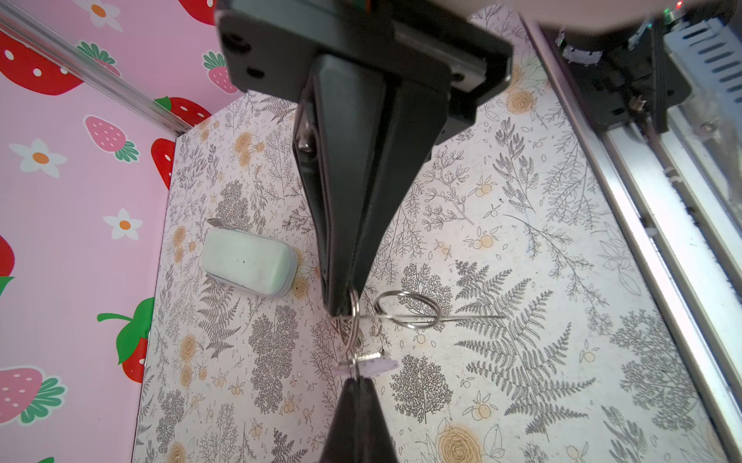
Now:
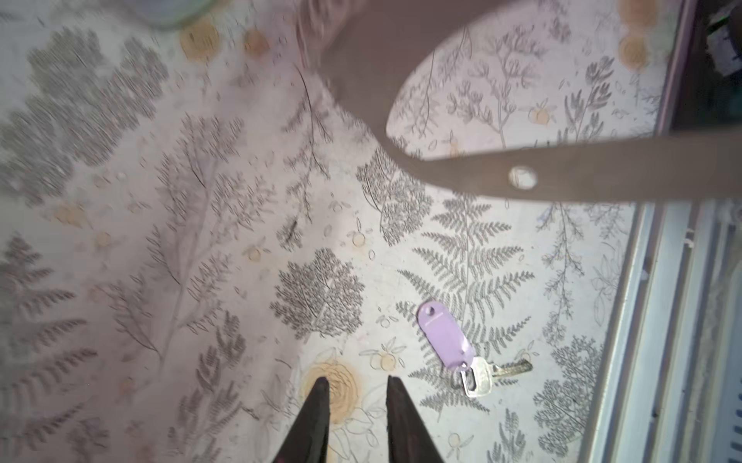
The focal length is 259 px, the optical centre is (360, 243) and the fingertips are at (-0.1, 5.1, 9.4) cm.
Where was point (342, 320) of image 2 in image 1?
[440, 396]
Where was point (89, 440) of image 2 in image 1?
out of view
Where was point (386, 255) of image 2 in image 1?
[441, 338]
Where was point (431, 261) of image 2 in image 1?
[472, 325]
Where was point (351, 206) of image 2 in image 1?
[406, 322]
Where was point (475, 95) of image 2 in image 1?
[437, 209]
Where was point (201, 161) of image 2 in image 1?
[326, 345]
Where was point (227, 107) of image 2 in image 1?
[324, 310]
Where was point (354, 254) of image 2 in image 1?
[423, 349]
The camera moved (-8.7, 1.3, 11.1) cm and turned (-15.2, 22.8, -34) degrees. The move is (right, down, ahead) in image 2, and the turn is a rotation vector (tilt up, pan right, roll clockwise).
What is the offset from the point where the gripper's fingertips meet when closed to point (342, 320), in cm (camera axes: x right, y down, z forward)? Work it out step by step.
Same point in image 1: (440, 396)
Lens distortion: small, but non-square pixels can throw off triangulation
Depth ≈ 17.9 cm
Right of the camera ≈ -1.2 cm
Down from the camera ≈ 5.0 cm
From the fingertips = (right, down, depth) - fingertips = (-1.2, 5.0, 17.9) - (-0.1, 5.1, 9.4) = (-1.1, -0.1, 8.5) cm
If I closed now, would that point be between the fingertips? no
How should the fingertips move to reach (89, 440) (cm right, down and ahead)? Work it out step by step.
Same point in image 1: out of view, so can't triangulate
Depth ≈ 15.9 cm
Right of the camera ≈ -16.7 cm
Down from the camera ≈ 11.4 cm
From the fingertips = (right, down, depth) - fingertips = (-16.7, 11.4, 15.9) - (-0.1, 5.1, 9.4) = (-16.6, 6.3, 6.5) cm
If I closed now, would that point be between the fingertips? no
